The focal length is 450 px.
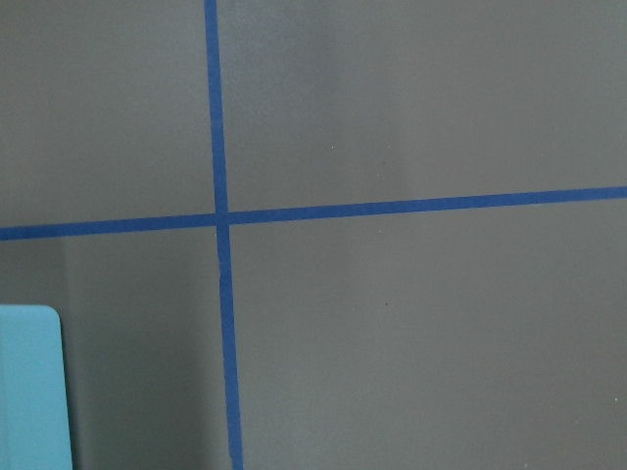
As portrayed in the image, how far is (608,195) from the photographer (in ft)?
1.270

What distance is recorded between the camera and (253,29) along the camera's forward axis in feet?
1.229

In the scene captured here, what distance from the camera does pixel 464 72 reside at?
38.5cm

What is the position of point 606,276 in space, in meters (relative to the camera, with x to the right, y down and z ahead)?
(0.249, 0.037, 0.382)

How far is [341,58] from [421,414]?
0.300 meters

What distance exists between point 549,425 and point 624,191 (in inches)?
8.22

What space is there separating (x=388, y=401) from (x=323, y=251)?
13.2 cm

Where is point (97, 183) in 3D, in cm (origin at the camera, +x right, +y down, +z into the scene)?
(-17.1, -3.9, 35.7)

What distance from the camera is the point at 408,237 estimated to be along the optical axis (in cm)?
37.2

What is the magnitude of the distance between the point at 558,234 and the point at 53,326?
0.409 metres

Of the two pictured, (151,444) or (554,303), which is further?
(554,303)

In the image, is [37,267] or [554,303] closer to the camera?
[37,267]

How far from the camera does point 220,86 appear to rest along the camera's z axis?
1.213 feet

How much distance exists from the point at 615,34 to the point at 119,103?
43.1 cm

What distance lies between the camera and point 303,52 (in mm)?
376

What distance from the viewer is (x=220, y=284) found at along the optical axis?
14.14 inches

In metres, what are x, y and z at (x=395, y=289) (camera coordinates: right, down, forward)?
(0.067, 0.046, 0.369)

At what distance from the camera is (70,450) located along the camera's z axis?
1.087ft

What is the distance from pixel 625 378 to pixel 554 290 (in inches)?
3.76

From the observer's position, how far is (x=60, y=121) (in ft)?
1.175
